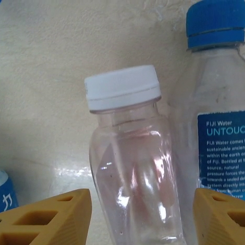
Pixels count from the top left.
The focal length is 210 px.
From the viewpoint of this photo, the blue-capped Fiji bottle at pixel 231,120 is 9 cm away.
In the plane normal to the approach direction, the tool must move to align with the blue-capped Fiji bottle at pixel 231,120 by 4 cm right and 3 cm up.
